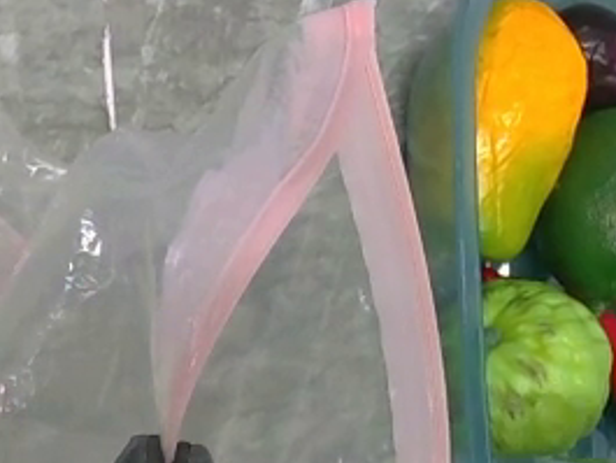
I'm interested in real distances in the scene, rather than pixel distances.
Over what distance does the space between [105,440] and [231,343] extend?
0.065 metres

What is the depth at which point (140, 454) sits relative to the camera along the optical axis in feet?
0.424

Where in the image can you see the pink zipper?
(400, 289)

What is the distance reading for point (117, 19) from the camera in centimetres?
35.6

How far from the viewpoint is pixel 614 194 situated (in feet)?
1.274

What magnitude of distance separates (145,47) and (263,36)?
53mm

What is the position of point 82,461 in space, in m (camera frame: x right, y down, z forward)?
(-0.084, 0.085, 0.325)

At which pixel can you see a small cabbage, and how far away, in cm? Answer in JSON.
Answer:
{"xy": [545, 366], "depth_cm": 35.2}

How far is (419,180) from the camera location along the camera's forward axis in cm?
37.6

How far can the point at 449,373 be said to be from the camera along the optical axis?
0.334 m

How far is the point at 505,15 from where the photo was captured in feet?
1.255

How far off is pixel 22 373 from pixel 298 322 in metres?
0.118

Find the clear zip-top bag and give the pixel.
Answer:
[54, 291]

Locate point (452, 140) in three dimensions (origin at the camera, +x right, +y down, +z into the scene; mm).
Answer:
(52, -32, 351)

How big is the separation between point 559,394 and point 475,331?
48 mm

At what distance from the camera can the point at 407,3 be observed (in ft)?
1.401

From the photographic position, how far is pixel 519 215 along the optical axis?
377 millimetres
